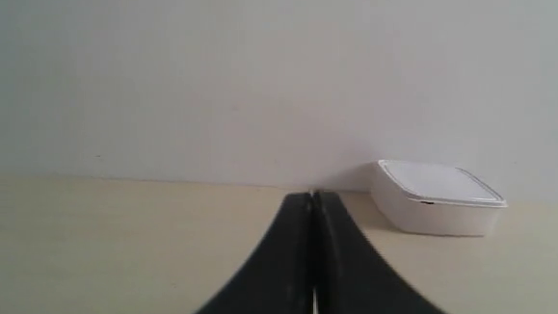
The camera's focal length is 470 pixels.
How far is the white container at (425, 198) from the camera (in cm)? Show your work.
Real span ≈ 20.2 cm
Edges: (371, 193), (506, 206)
Span in pixels = √((506 − 371)² + (206 − 193)²) = 136 px
Distance = focal length × real span ÷ span in pixels = 470 × 20.2 ÷ 136 = 69.8 cm
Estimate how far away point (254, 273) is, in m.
0.080
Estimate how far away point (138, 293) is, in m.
0.471
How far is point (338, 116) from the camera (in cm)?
74.7
